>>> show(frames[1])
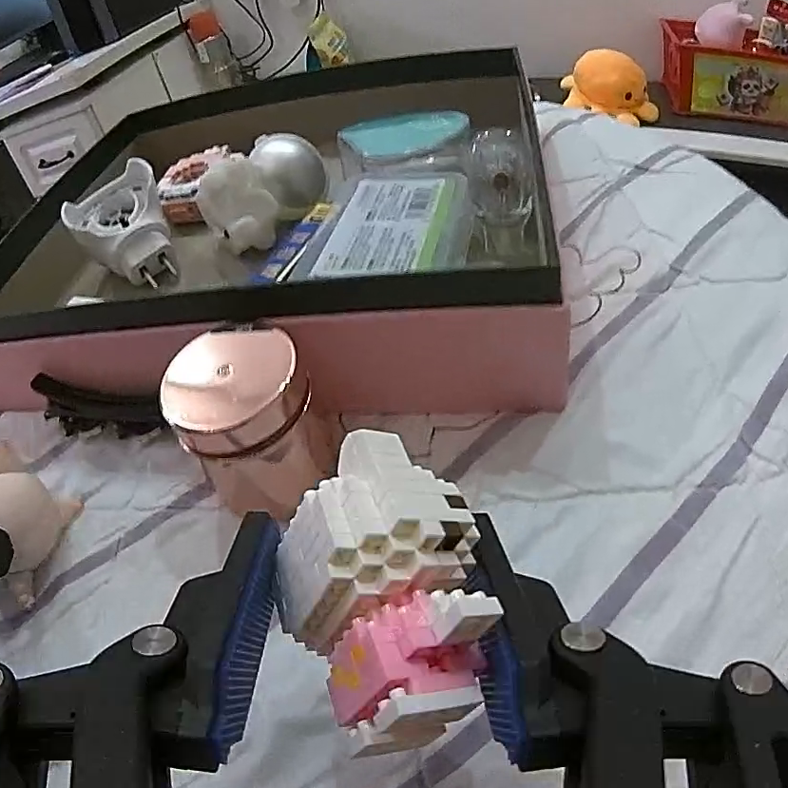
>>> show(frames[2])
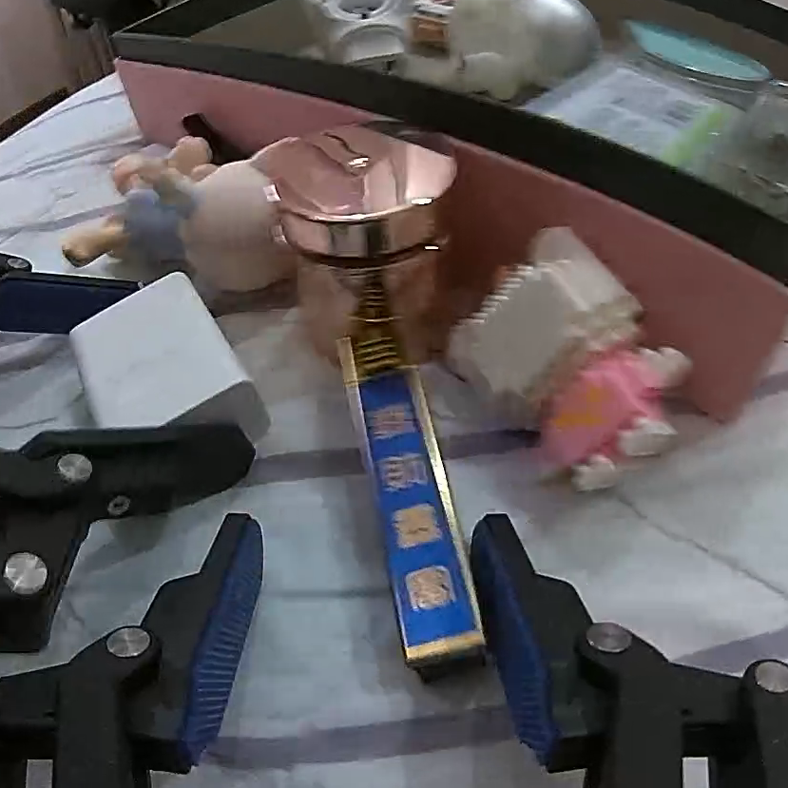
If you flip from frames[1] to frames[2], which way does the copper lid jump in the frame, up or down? Up
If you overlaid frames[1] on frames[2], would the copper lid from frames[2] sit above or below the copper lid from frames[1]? Above
